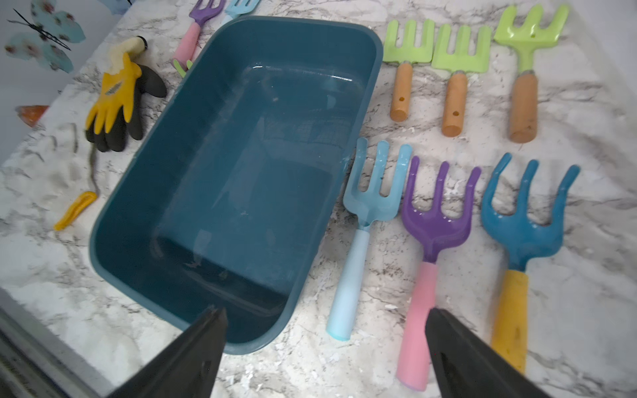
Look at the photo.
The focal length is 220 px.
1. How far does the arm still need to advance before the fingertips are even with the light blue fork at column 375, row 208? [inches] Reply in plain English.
Only counting the approach direction, the light blue fork at column 375, row 208 is forward of the fingertip plane by 6.4 inches.
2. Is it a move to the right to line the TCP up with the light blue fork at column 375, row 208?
yes
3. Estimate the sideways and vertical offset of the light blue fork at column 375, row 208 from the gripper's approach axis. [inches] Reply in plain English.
The alignment correction needed for the light blue fork at column 375, row 208 in the gripper frame is 2.4 inches to the right and 1.5 inches down.
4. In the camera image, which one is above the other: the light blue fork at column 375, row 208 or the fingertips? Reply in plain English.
The light blue fork at column 375, row 208 appears above the fingertips in the camera image.
